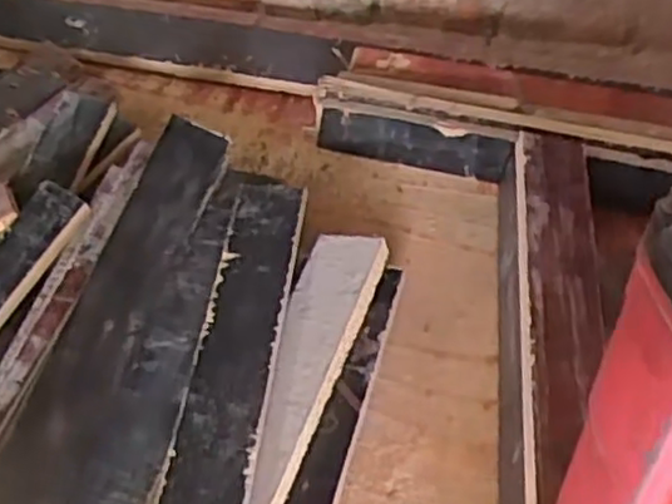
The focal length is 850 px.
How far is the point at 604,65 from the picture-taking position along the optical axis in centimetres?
81.7

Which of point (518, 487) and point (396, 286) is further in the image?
point (396, 286)

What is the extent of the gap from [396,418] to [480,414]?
5.3cm

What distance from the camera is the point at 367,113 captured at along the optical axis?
0.663m

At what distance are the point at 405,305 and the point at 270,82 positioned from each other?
26.3cm

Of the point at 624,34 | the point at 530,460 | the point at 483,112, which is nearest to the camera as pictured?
the point at 530,460

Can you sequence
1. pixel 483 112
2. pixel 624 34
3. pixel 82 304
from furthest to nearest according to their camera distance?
1. pixel 624 34
2. pixel 483 112
3. pixel 82 304

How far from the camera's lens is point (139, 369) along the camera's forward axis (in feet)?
1.675

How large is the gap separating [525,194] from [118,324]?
27.6cm

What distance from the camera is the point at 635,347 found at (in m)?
0.259

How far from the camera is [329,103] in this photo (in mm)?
669

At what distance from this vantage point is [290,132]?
0.715m

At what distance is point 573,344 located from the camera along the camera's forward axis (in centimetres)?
49.8

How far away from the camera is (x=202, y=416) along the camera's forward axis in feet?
1.559

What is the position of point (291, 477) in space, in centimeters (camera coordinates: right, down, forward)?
(-2.4, 12.4, 46.7)

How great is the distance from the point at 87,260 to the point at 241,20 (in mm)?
347

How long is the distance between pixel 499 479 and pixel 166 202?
0.896 feet

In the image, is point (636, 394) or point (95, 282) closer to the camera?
point (636, 394)

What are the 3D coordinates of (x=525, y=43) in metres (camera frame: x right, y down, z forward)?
(0.181, -0.199, 0.816)

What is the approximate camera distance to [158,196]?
0.563 metres

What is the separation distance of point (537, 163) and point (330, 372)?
0.705 feet

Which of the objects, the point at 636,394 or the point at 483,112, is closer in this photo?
the point at 636,394

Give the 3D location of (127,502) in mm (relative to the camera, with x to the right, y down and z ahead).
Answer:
(-112, 134, 453)
